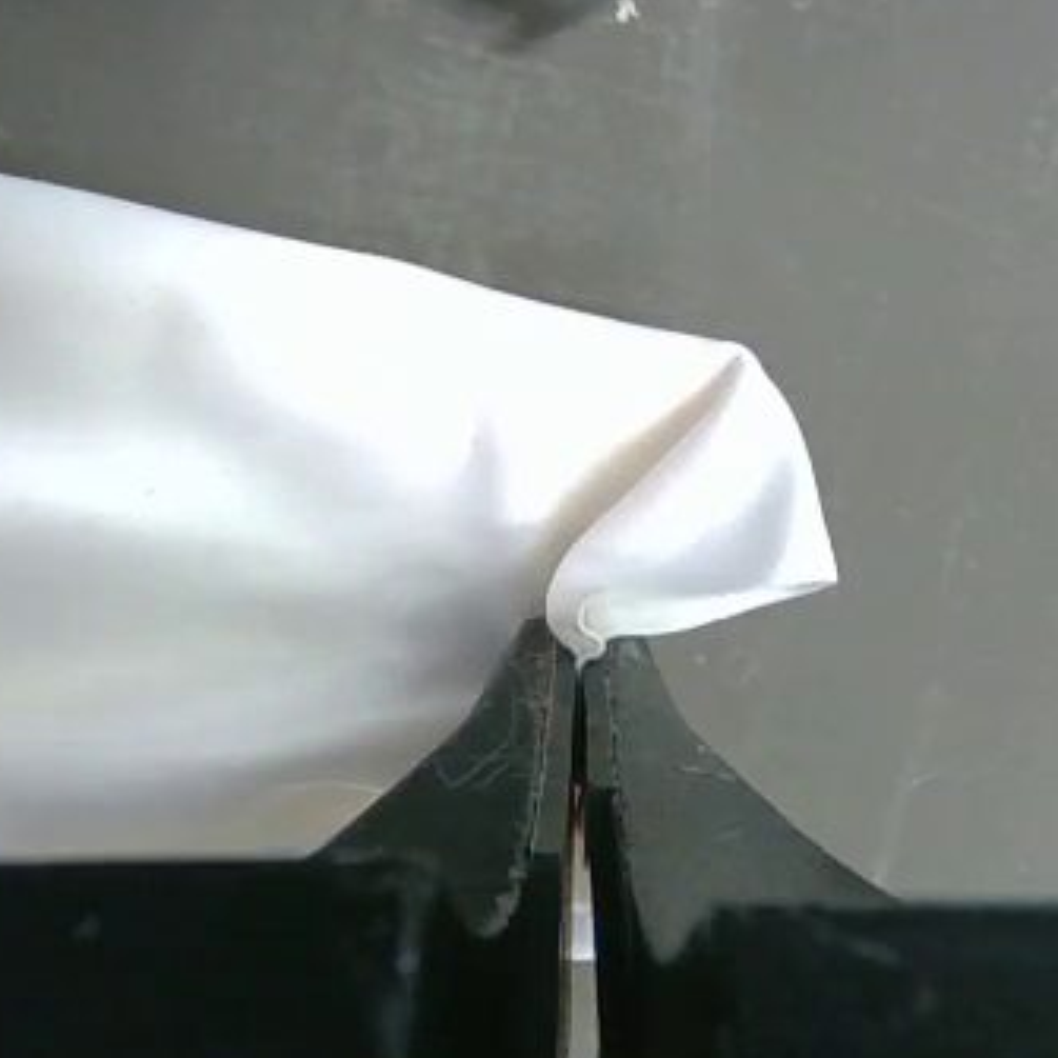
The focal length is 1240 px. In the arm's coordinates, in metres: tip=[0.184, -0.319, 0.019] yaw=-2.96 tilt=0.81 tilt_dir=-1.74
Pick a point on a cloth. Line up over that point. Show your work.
Cloth: pixel (1, 516)
Where the gripper would land: (567, 642)
Gap right in the picture ~ -0.063 m
Gap up in the picture ~ 0.020 m
Picture right, in the arm's axes = (cos(yaw), sin(yaw)) = (cos(-2.96), sin(-2.96)) = (-0.984, -0.181)
Picture up, in the arm's axes = (-sin(yaw), cos(yaw)) = (0.181, -0.984)
Move = gap right * picture right + gap up * picture up = -0.063 * (-0.984, -0.181) + 0.020 * (0.181, -0.984) = (0.066, -0.008) m
Goal = tip + move = (0.184, -0.319) + (0.066, -0.008) = (0.250, -0.327) m
Distance to move = sqrt(0.066**2 + (-0.008)**2) = 0.066 m
Lined up to begin with (within 0.02 m)? 0.066 >= 0.02, so no
